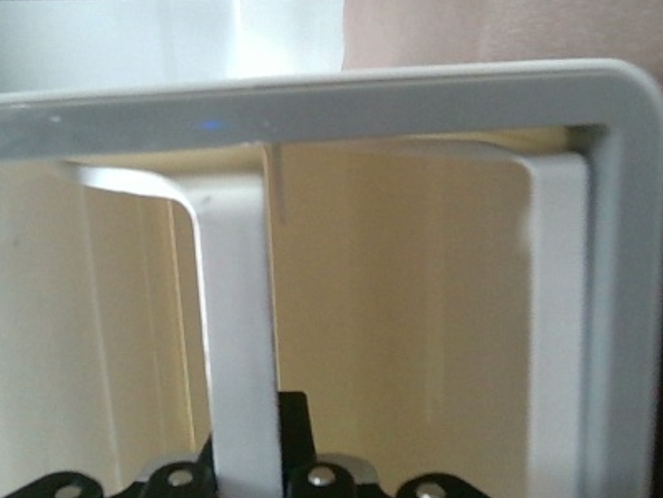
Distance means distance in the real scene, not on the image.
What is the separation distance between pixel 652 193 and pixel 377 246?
0.158 metres

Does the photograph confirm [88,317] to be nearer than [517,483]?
No

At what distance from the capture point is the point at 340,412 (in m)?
0.314

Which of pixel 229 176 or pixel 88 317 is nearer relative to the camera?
pixel 229 176

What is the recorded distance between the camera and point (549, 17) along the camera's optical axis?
19.2 centimetres

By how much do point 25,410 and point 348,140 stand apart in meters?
0.109

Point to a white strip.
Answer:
[236, 301]

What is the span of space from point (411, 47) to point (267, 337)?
26.6 centimetres

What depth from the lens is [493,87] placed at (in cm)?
11.9

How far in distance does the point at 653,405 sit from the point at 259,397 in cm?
8.9

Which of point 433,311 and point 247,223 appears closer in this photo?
point 247,223

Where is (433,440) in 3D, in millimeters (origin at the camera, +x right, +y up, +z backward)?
(39, -73, -253)

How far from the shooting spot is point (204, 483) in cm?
11.8

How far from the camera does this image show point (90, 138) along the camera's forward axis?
11.4 centimetres

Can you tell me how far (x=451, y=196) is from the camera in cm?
22.0

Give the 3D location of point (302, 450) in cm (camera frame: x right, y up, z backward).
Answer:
(-0.6, -4.1, -13.3)

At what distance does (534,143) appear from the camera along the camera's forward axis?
5.29 inches

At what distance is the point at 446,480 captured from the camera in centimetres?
12.1
